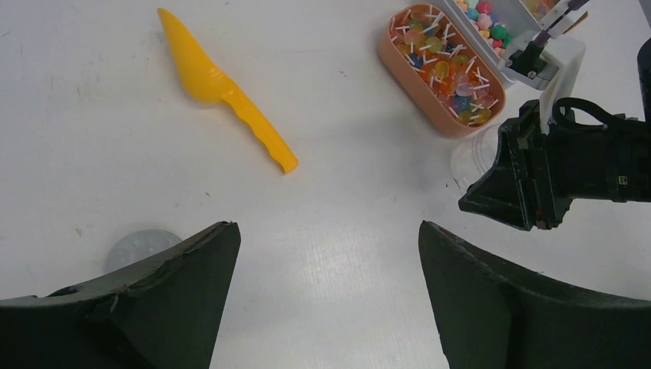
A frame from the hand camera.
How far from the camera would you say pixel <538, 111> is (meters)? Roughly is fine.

0.26 m

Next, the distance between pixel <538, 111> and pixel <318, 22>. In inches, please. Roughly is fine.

13 in

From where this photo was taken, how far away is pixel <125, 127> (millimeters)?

382 mm

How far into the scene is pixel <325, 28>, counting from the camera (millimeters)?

466 mm

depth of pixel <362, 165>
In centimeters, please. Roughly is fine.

43 cm

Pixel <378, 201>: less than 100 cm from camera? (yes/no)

Yes

